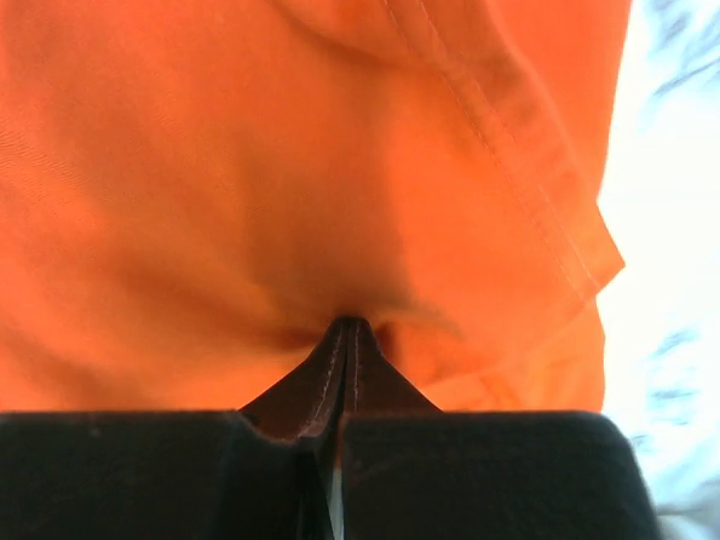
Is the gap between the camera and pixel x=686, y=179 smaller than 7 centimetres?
No
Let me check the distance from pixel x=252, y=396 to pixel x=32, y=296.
Around 6.9 centimetres
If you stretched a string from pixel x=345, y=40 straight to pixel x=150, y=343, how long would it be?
Around 9.9 centimetres
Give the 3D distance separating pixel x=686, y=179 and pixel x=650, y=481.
Around 21.9 centimetres
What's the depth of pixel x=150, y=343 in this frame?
Around 14.0 centimetres
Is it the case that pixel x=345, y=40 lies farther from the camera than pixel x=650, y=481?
No
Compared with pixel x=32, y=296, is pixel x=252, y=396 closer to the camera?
No
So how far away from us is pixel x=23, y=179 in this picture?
Around 11.0 centimetres
